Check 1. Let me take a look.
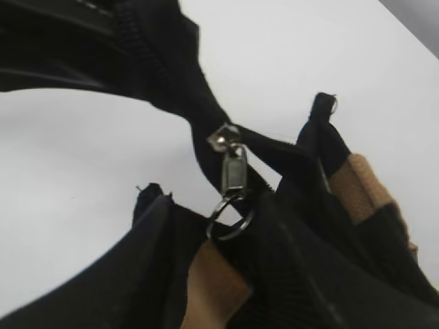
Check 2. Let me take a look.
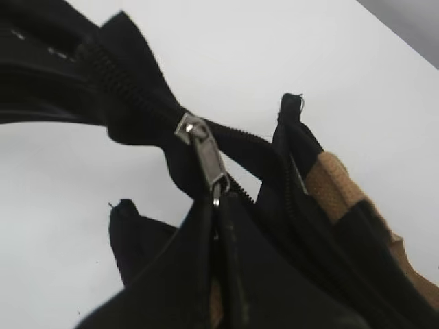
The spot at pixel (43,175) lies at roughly 350 mm from the camera.
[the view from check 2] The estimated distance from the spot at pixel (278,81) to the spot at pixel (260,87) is 21 mm.
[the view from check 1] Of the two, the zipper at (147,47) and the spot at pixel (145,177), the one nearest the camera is the zipper at (147,47).
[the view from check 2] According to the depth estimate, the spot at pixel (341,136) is 345 mm from the camera.
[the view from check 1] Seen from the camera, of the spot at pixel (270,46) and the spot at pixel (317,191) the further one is the spot at pixel (270,46).
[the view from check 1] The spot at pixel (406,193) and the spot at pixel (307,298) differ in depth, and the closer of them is the spot at pixel (307,298).
